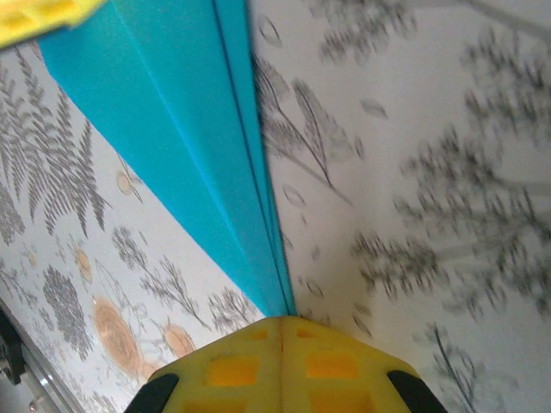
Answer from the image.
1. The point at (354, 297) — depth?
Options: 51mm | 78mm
78mm
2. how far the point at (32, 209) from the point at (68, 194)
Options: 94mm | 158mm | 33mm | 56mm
56mm
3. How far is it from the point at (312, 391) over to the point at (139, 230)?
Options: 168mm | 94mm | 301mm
94mm
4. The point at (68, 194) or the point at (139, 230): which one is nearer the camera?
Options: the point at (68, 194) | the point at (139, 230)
the point at (139, 230)
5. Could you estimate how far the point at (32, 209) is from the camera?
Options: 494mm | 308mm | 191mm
191mm
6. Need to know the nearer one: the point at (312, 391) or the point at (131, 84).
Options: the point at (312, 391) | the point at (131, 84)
the point at (312, 391)
